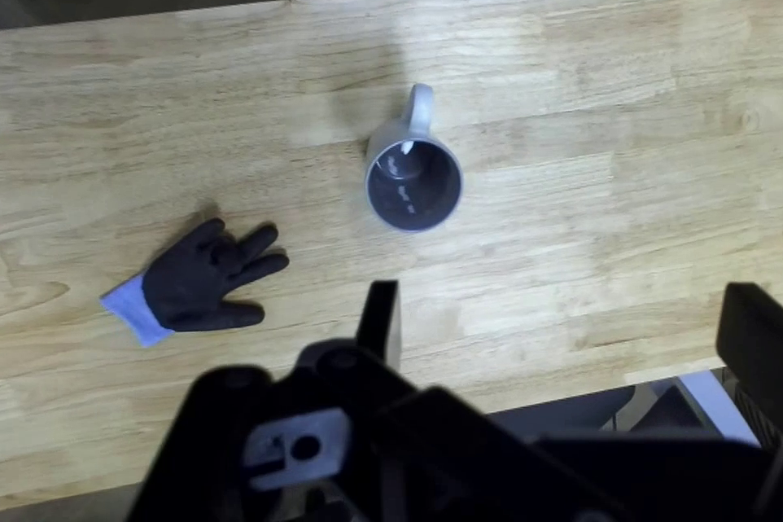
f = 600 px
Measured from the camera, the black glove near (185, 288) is 618 mm away.
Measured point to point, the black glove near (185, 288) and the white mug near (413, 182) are 261 mm apart.
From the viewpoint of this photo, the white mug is 614 mm away.
